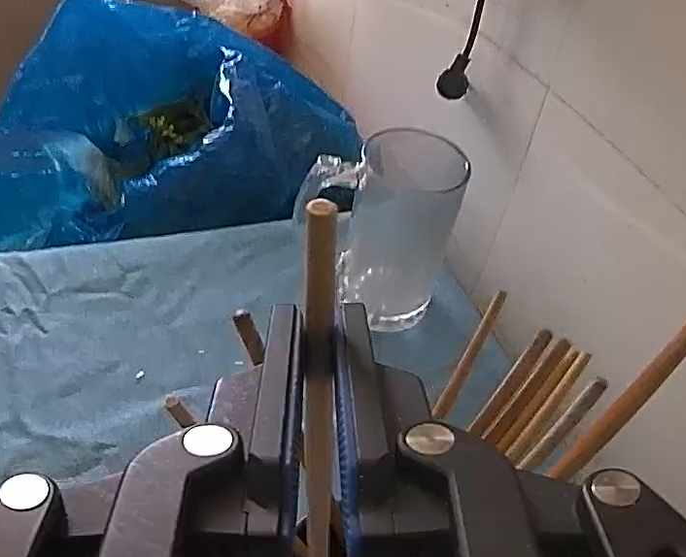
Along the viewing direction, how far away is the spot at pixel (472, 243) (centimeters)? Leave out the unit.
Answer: 70.8
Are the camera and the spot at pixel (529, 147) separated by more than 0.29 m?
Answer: Yes
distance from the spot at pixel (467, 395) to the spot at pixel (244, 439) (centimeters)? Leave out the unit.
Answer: 39.8
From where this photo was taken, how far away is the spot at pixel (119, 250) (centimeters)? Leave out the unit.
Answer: 50.6
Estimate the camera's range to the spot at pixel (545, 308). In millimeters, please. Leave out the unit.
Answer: 600
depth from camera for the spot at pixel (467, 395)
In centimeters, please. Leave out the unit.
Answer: 46.1
